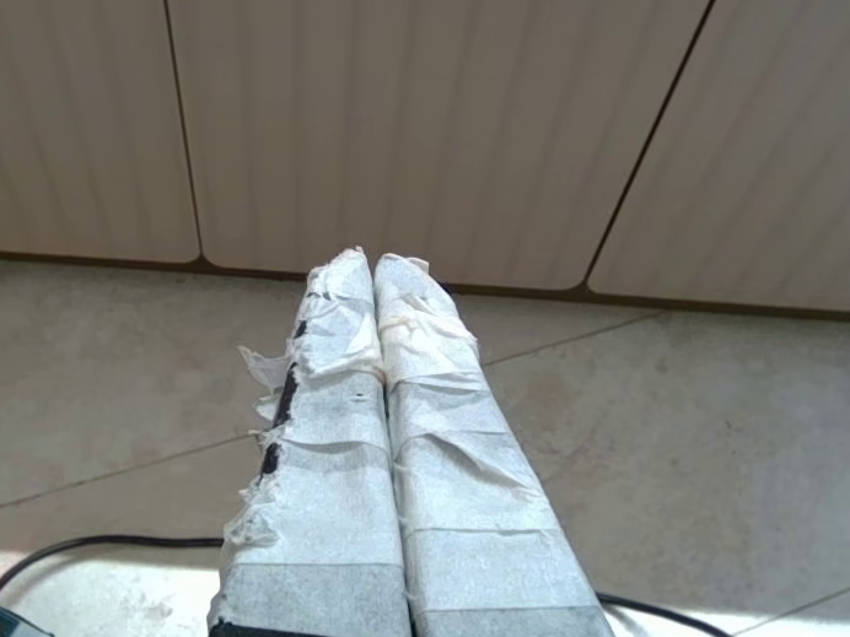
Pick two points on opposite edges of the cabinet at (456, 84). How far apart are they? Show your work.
Physical size ≈ 41.3 cm
Opposite edges: (181, 84), (668, 84)
Size in pixels = 668 − 181 = 487 px
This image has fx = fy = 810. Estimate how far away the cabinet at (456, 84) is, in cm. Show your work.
Distance from the camera = focal length × physical size / size in pixels = 810 × 41.3 / 487 = 68.7 cm
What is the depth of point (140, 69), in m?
0.695
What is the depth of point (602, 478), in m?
0.819
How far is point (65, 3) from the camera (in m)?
0.646
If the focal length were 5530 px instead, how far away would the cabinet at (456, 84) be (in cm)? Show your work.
Distance from the camera = focal length × physical size / size in pixels = 5530 × 41.3 / 487 = 469.0 cm
